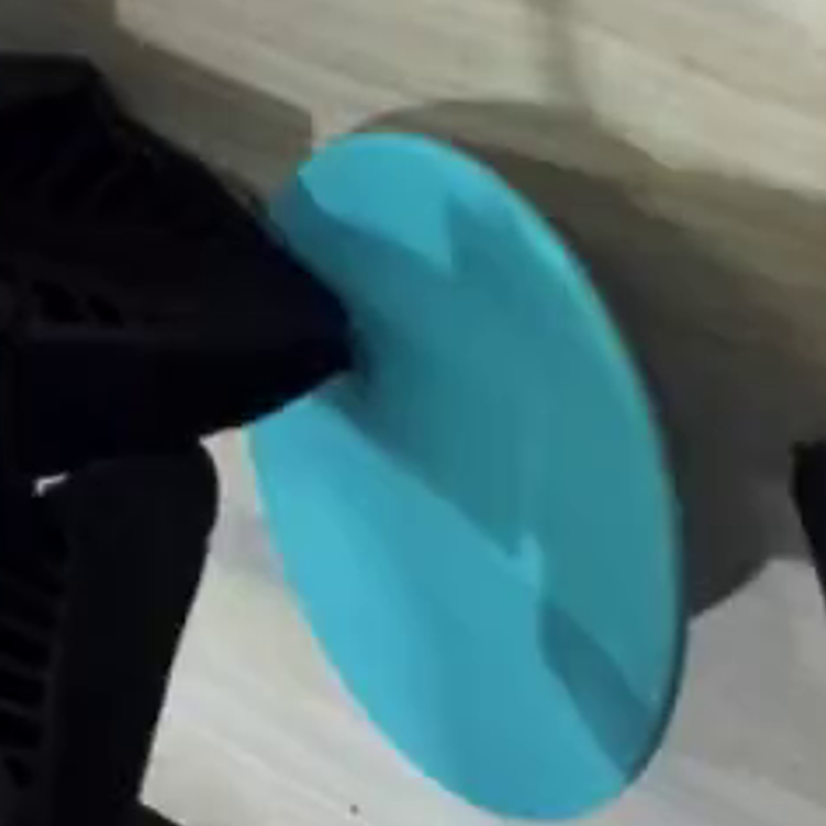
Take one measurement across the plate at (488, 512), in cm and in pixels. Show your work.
True size ≈ 11.1 cm
Edges: (329, 142), (594, 805)
Size in pixels = √((594 - 329)² + (805 - 142)²) = 714 px
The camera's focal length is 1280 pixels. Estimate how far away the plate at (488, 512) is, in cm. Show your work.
Distance = focal length · true size / size in pixels = 1280 · 11.1 / 714 = 19.9 cm
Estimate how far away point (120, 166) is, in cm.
22.3
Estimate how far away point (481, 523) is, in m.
0.206
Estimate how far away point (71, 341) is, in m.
0.180
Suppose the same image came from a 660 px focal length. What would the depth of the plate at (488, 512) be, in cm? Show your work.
Distance = focal length · true size / size in pixels = 660 · 11.1 / 714 = 10.3 cm
